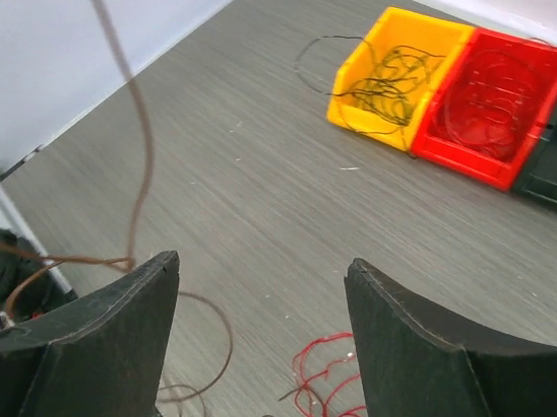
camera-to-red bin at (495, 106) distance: 53.4 cm
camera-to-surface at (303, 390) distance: 41.5 cm
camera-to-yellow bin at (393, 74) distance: 58.0 cm
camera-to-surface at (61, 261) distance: 54.1 cm
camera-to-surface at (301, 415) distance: 40.4 cm
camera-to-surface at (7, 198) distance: 61.5 cm
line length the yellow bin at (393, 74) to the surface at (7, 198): 62.3 cm
